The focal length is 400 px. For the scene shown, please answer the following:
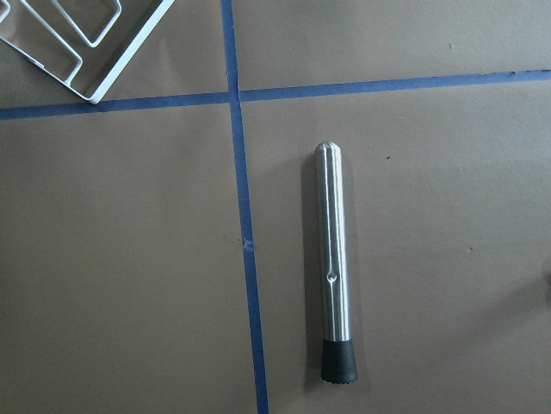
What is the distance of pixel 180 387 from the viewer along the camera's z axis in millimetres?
355

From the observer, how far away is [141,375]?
35.3cm

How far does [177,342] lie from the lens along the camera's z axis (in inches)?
13.99

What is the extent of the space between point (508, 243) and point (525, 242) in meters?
0.017

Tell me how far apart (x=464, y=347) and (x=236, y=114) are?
30.1 centimetres

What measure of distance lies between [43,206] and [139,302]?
118 millimetres

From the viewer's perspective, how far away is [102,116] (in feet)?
1.158

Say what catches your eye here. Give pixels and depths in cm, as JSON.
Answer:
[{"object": "steel muddler", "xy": [335, 268], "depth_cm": 34.7}]

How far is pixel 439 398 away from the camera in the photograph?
0.371 metres

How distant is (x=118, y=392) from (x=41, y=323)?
0.293 ft

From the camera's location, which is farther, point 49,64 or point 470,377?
point 470,377

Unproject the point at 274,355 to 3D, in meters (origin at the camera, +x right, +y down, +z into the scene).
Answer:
(-0.002, 0.132, 0.361)

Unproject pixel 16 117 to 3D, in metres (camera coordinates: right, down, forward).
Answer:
(-0.226, -0.080, 0.348)

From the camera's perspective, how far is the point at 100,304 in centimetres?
35.1

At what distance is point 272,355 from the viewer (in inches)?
14.20

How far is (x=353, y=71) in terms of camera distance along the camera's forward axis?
368 mm
